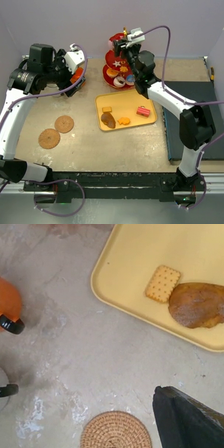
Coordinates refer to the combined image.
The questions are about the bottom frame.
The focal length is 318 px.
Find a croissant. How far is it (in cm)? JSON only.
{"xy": [208, 304], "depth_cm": 40.5}
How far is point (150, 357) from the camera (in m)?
0.44
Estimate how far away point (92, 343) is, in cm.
46.4
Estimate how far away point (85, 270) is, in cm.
47.3
